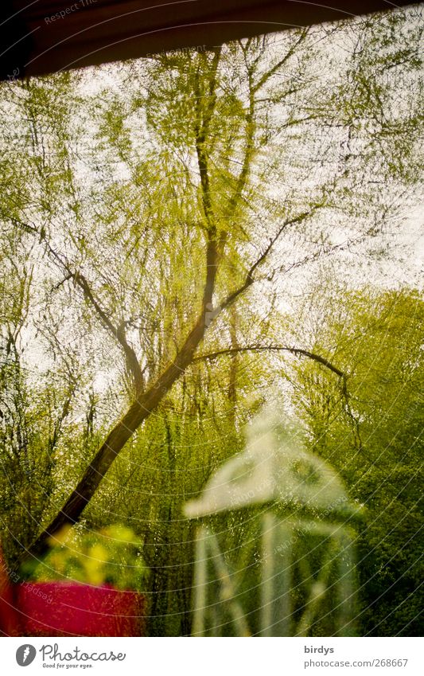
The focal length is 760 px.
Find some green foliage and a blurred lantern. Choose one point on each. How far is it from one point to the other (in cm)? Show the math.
Green foliage: pixel (92, 559), depth ≈ 83.2 cm
Blurred lantern: pixel (274, 543), depth ≈ 81.3 cm
Gap across the image ≈ 19.8 cm
Depth gap = 83.2 - 81.3 = 1.9 cm
Straight-line distance = √(gap across the image² + depth gap²) = √(19.8² + 1.9²) = 19.9 cm
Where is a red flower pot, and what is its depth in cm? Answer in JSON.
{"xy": [79, 610], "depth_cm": 83.0}
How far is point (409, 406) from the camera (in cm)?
82.3
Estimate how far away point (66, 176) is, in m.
0.896
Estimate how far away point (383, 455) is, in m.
0.819
